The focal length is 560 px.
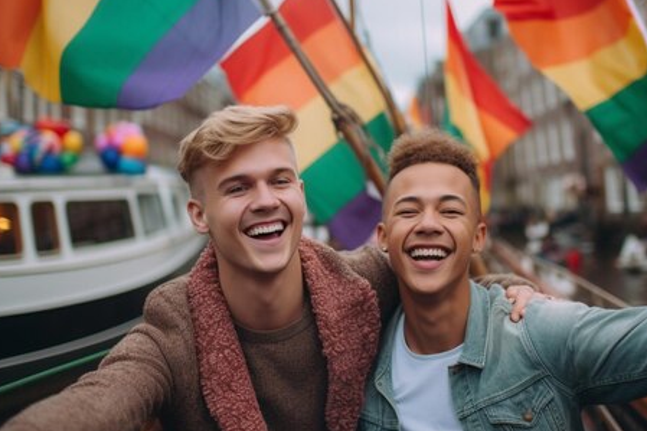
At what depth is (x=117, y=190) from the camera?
6.53 m

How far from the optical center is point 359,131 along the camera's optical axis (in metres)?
3.81

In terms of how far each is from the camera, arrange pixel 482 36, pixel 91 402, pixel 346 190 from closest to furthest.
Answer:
pixel 91 402
pixel 346 190
pixel 482 36

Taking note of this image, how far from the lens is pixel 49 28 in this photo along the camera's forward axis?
2755 millimetres

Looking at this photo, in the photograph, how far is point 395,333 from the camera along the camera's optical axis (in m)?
2.10

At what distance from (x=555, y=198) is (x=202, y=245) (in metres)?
25.4

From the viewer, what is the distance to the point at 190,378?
6.00ft

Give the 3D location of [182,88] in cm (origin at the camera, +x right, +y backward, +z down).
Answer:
(-80, -321, -72)

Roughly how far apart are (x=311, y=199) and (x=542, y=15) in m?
2.32

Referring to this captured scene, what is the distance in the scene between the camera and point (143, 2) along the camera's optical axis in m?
3.05

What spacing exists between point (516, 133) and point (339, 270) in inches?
157

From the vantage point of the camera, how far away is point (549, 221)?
23.1 m

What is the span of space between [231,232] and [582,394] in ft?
4.08

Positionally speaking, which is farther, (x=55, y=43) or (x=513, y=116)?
(x=513, y=116)

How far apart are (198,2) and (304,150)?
1.67 meters

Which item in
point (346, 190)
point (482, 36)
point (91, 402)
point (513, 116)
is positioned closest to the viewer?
point (91, 402)

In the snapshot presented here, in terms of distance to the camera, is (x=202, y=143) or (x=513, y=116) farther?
(x=513, y=116)

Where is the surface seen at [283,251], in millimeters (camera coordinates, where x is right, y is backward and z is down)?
(-136, -1942, 122)

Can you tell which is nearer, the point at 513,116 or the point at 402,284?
the point at 402,284

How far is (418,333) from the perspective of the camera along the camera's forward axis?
6.51ft

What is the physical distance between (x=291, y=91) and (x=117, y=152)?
130 inches

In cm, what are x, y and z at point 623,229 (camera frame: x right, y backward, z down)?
(1122, -2038, 54)

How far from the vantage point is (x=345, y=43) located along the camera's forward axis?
4866mm
